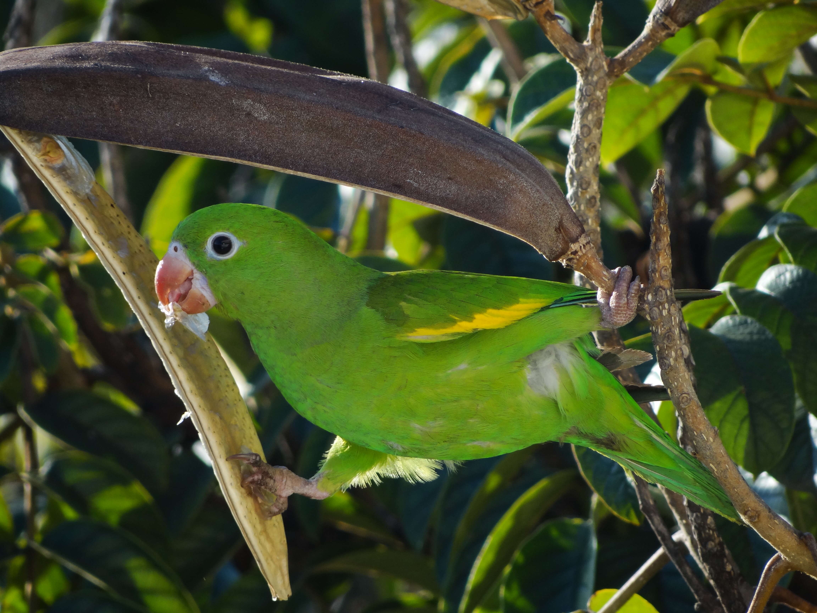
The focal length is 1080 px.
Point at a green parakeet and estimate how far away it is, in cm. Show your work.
Position in the image: (413, 359)
Edge pixels: (156, 273), (736, 514)
Size in the image = √((736 - 156)² + (514 - 273)²) = 628 px
Actual size ≈ 20.5 cm
Depth = focal length · actual size / size in the image = 1080 · 20.5 / 628 = 35.3 cm
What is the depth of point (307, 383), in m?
0.353
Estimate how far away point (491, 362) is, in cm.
34.8
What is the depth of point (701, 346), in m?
0.359
